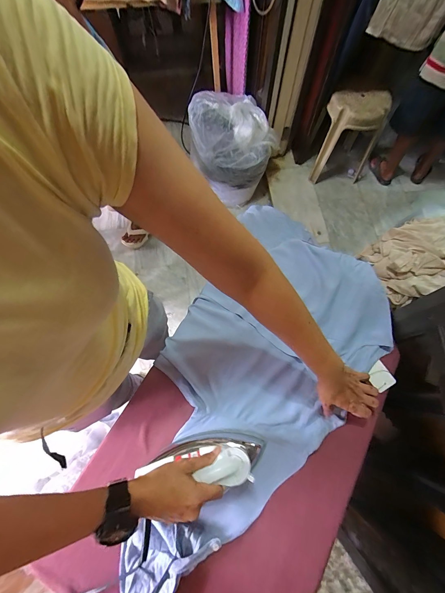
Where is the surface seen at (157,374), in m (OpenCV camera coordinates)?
(-0.142, 0.174, 0.560)

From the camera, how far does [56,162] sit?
0.19 metres

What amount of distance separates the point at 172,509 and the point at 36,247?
1.197 feet

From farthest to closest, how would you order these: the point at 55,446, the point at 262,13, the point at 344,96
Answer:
the point at 344,96 > the point at 262,13 > the point at 55,446

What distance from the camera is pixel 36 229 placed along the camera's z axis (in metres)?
0.20

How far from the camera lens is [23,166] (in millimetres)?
182

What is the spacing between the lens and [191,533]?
0.42 meters

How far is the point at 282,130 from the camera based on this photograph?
1.70 m

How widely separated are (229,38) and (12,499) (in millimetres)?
2087

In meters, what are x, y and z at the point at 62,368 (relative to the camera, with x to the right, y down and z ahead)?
(-0.181, 0.084, 0.295)

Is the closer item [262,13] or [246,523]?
[246,523]

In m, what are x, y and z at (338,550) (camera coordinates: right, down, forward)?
(0.408, 0.890, 0.822)

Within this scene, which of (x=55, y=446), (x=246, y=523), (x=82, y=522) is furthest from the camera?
(x=55, y=446)

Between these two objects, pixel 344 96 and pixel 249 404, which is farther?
pixel 344 96

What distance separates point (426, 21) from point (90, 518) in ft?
6.57

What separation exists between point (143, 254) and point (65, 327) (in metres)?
1.36

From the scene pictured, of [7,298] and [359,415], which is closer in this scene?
[7,298]

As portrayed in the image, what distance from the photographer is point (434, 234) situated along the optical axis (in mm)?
828

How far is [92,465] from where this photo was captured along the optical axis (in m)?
0.48

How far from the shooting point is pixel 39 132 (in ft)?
0.58

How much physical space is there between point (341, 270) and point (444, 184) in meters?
1.62

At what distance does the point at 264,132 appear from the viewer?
4.807ft

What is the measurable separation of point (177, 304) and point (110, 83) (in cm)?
131.7
